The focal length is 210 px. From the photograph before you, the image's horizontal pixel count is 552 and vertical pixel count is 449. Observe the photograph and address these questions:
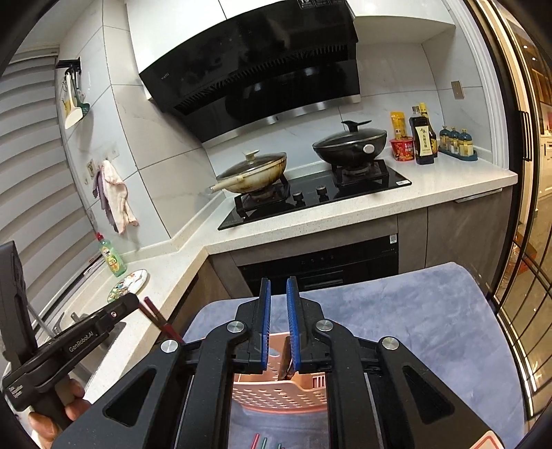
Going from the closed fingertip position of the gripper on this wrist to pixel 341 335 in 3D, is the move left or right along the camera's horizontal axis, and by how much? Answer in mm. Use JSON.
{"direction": "right", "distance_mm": 23}

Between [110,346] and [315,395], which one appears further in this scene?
[110,346]

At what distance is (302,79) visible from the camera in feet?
2.606

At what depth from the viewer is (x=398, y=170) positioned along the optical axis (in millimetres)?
789

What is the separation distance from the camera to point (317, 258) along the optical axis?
0.725 m

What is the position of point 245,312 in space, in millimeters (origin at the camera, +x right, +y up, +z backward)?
(-14, -36, -90)

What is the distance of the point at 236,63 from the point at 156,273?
85.4 cm

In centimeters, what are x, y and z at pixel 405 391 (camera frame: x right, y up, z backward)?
(3.9, -4.8, -4.2)

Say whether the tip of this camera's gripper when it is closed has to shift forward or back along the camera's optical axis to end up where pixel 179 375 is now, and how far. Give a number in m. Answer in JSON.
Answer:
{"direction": "back", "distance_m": 0.072}

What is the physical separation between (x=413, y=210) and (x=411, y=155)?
0.452 meters

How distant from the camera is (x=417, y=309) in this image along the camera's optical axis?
12.41 inches

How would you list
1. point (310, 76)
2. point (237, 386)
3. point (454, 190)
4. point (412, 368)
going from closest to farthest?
point (412, 368), point (237, 386), point (454, 190), point (310, 76)

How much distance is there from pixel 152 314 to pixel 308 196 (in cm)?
71.9

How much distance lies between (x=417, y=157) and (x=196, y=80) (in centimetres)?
101.7

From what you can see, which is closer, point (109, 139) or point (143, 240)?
point (109, 139)

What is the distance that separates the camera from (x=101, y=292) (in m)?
0.694

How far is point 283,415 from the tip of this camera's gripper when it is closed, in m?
0.267

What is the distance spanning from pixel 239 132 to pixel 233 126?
0.046 metres

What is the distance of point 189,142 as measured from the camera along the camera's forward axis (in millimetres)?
1002

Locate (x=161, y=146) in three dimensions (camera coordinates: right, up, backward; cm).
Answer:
(-50.9, 37.6, -78.7)

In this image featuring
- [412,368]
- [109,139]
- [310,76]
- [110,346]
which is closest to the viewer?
[412,368]

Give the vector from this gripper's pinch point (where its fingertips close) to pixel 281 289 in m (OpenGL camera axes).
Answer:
(0.014, -0.184, -0.682)

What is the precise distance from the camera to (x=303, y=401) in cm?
21.3

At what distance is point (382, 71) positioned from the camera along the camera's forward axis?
80.4 centimetres

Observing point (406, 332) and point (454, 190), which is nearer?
point (406, 332)

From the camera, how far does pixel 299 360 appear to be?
6.4 centimetres

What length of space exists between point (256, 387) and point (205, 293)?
56.4cm
